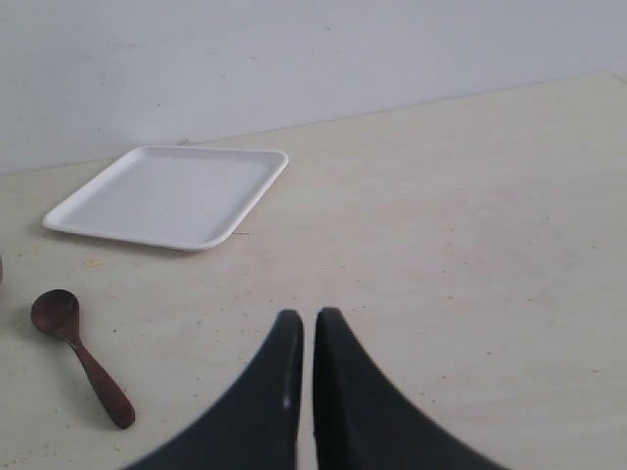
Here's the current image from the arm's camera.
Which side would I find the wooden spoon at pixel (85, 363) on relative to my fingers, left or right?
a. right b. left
b
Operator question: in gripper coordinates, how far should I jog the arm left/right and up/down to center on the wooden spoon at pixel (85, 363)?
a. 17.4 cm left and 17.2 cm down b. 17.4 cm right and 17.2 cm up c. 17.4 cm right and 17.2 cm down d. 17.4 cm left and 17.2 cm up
a
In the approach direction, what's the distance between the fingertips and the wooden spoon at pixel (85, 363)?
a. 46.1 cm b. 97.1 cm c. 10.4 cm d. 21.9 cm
d
